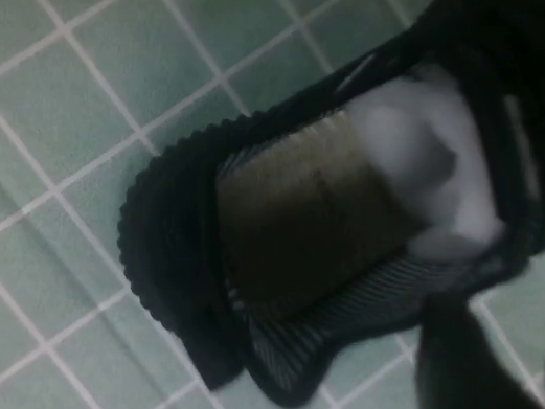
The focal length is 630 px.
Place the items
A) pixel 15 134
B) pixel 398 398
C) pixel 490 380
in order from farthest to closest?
pixel 398 398
pixel 15 134
pixel 490 380

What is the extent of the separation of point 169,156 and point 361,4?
0.10 meters

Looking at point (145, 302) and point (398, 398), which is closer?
point (145, 302)

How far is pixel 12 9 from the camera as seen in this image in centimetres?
24.6

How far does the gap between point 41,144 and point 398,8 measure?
0.513 ft

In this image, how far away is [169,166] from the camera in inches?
9.62

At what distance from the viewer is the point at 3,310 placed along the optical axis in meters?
0.25

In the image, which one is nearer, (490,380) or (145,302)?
(490,380)

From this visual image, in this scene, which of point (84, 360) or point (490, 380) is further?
point (84, 360)

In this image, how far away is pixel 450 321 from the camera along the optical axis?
10.5 cm

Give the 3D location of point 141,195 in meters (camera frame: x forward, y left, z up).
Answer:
(0.245, 0.050, 0.004)

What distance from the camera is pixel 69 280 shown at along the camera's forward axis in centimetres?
25.2

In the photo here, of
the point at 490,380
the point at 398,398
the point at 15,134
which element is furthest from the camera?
the point at 398,398

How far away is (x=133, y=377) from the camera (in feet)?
0.85

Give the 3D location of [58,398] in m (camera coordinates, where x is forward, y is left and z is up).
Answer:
(0.253, 0.086, -0.077)

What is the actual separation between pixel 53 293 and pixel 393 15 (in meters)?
0.18

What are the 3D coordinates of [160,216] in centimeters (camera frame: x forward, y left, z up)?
(24.0, 4.2, -0.4)

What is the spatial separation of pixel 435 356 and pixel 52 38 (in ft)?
0.66

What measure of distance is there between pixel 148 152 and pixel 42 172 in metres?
0.04

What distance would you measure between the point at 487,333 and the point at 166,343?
18.3 centimetres

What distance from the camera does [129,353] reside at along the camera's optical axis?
0.26 metres

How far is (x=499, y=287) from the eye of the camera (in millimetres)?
283

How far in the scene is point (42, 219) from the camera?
0.25 metres
